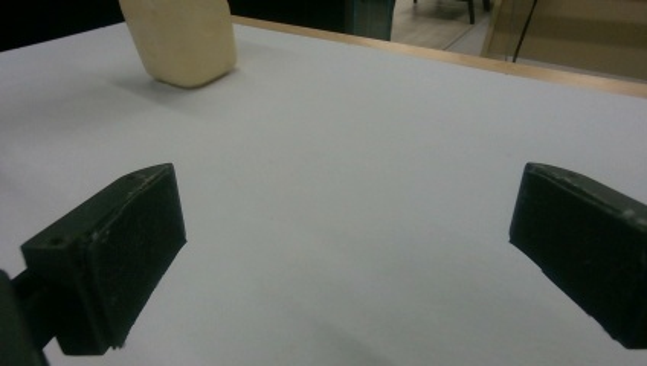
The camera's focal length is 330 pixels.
distance from camera to the cup seen at [183, 38]? 0.316 m
distance from camera to the spot at pixel [23, 109]? 0.328 m
distance from camera to the spot at pixel [96, 81]? 0.377 m
distance from camera to the spot at pixel [414, 241]? 0.187 m
distance from camera to the spot at pixel [290, 44]? 0.460 m
distance from camera to the spot at pixel [543, 336]? 0.144 m
Depth reading at the spot at pixel [164, 177]? 0.082 m
